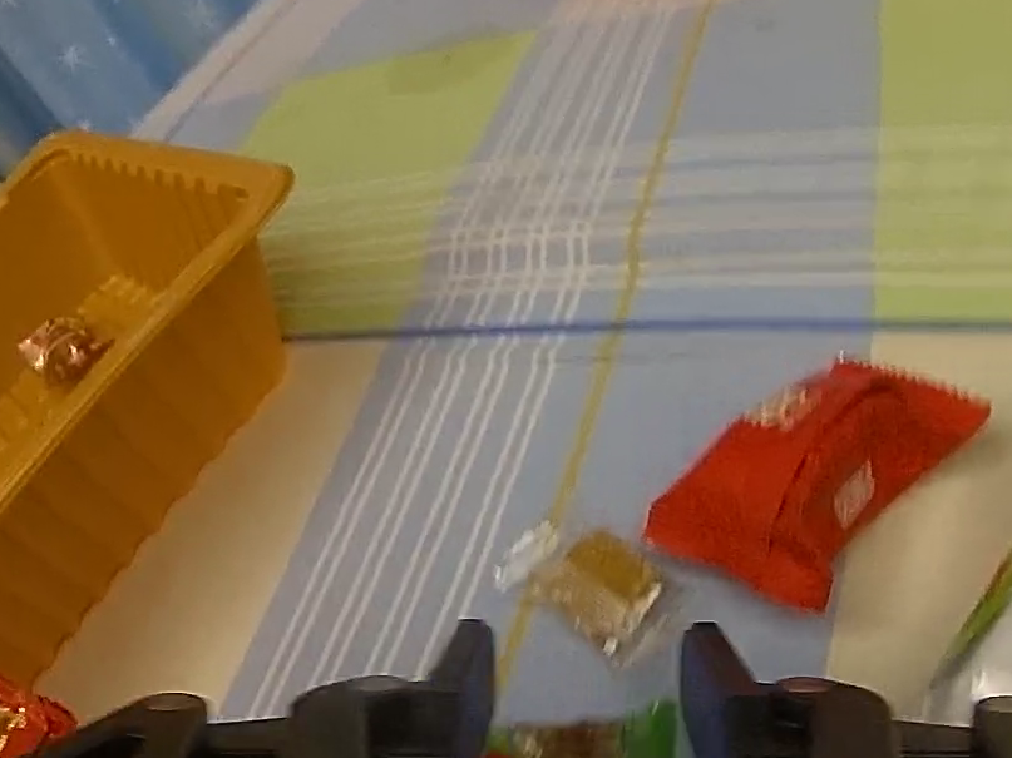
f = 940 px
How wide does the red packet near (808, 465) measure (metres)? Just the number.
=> 0.035
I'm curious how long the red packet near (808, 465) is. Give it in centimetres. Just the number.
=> 5.8
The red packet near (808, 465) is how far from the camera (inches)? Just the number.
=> 7.3
